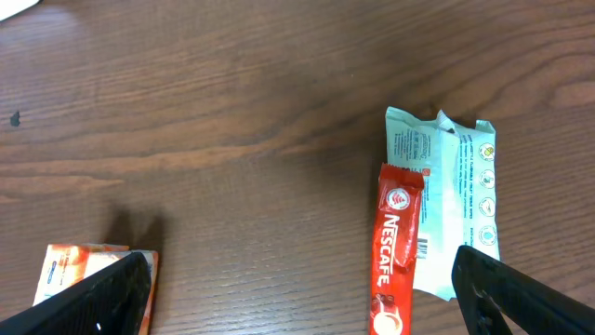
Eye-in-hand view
**With x growing to the right, is centre_x minus the orange box seen at (67, 267)'s x less than zero?**
no

**Swinging the camera right or left: which one points it more away from the white sachet seen at (456, 196)?**
left

**Is there more horizontal room between the white sachet seen at (456, 196) and the left edge of the photo than between it and the right edge?**
yes

**In normalised coordinates running from -1 at the right edge to +1 at the left edge, is the orange box seen at (67, 267)'s horizontal coordinate negative or positive?**
positive

